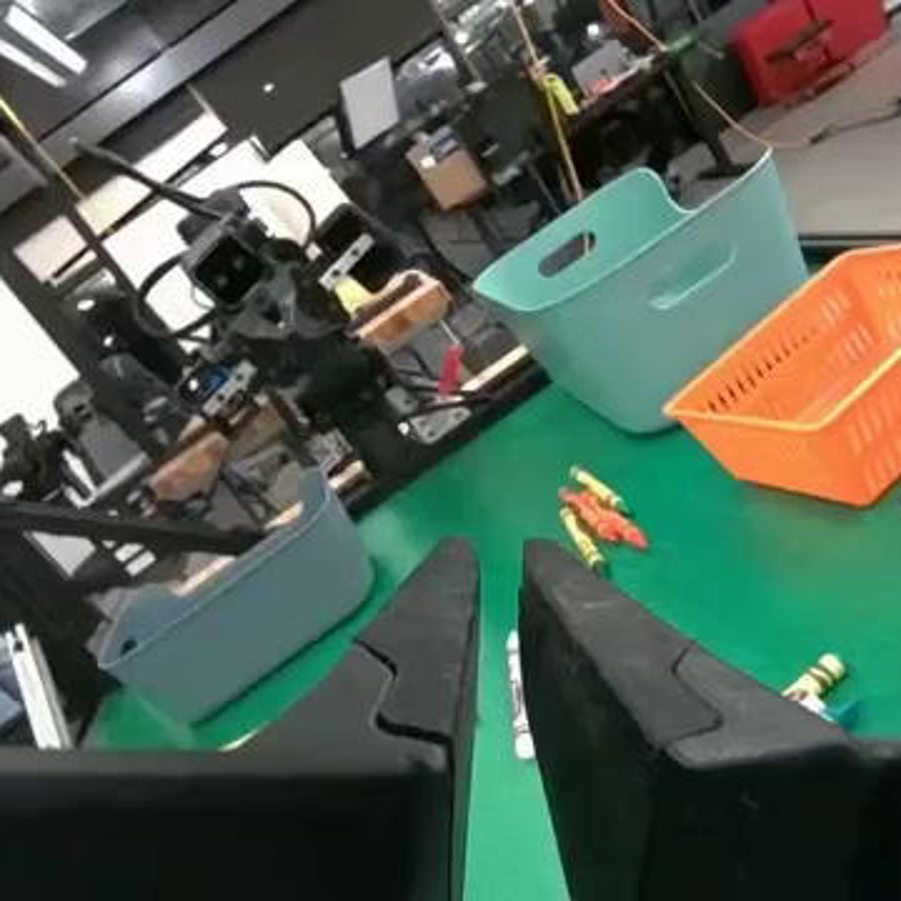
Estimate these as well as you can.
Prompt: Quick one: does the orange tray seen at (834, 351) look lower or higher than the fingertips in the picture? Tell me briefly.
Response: In the picture, the orange tray seen at (834, 351) appears higher than the fingertips.

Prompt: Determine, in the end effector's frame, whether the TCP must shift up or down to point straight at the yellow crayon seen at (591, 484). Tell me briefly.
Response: The gripper should go down.

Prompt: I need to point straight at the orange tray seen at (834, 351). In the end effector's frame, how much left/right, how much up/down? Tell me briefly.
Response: You'd move 21.5cm right and 5.6cm down.

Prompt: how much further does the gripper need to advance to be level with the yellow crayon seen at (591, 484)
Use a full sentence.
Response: Counting only the direction the gripper points, the yellow crayon seen at (591, 484) is ahead of the jaw tips by 35.9cm.

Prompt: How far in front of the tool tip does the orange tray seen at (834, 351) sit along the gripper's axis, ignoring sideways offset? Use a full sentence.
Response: The approach depth from the fingertips to the orange tray is about 35.0cm.

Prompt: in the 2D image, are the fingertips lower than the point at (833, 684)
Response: No.

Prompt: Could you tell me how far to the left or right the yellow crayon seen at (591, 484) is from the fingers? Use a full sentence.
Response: For the fingers to line up with the yellow crayon seen at (591, 484), the hand should shift 8.5cm right.

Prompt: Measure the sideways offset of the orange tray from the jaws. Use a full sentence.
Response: The TCP must translate sideways to align with the orange tray, by 21.5cm right.

